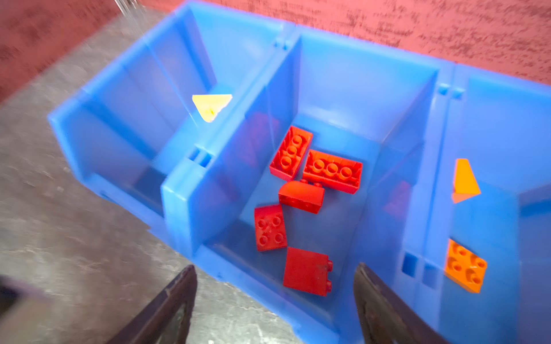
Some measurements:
Turn this picture upside down. Is the orange brick @ x=465, y=265 then on the right or left of the red lego @ x=308, y=265?
left
In a horizontally flipped copy of this photo, is the red lego @ x=308, y=265 to the right or left of the orange brick @ x=465, y=265?
right
